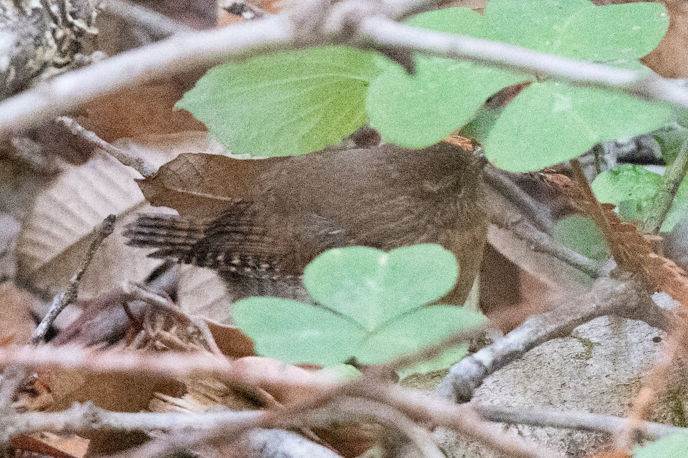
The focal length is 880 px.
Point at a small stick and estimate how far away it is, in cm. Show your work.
Location: (73, 281)
Edges: (34, 344), (113, 214)
Apparent size = sqrt((113 - 34)^2 + (344 - 214)^2) = 152 px
Physical size ≈ 4.1 cm
Depth = focal length * physical size / apparent size = 880 * 4.1 / 152 = 23.7 cm
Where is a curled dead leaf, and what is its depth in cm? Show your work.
Location: (86, 210)
Edges: (32, 283), (185, 132)
Apparent size = sqrt((185 - 32)^2 + (283 - 132)^2) = 215 px
Physical size ≈ 6.7 cm
Depth = focal length * physical size / apparent size = 880 * 6.7 / 215 = 27.4 cm
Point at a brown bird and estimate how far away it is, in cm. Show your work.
Location: (334, 217)
Edges: (133, 244), (483, 192)
Apparent size = sqrt((483 - 133)^2 + (244 - 192)^2) = 354 px
Physical size ≈ 9.4 cm
Depth = focal length * physical size / apparent size = 880 * 9.4 / 354 = 23.4 cm
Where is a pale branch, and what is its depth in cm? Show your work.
Location: (551, 329)
Edges: (437, 387), (644, 288)
Apparent size = sqrt((644 - 437)^2 + (387 - 288)^2) = 229 px
Physical size ≈ 5.6 cm
Depth = focal length * physical size / apparent size = 880 * 5.6 / 229 = 21.5 cm
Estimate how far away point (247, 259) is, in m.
0.24
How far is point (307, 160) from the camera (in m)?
0.24
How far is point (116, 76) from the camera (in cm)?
14.0
